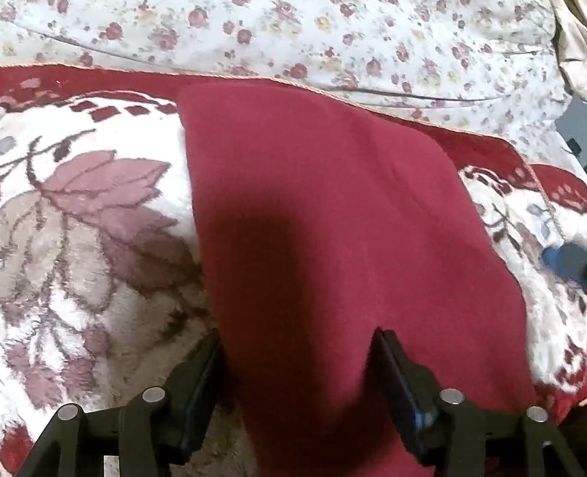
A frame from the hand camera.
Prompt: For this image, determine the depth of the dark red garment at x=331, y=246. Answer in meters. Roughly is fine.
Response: 0.13 meters.

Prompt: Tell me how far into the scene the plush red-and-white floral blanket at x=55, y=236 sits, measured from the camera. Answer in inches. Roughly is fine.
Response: 6 inches.

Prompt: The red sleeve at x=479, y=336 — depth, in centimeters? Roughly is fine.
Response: 13 centimeters.

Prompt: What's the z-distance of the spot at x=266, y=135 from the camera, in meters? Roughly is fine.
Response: 0.15 meters.

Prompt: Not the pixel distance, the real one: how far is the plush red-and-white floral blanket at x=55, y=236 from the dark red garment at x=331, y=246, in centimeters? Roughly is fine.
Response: 15 centimeters.

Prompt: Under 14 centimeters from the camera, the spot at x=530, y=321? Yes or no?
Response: No.

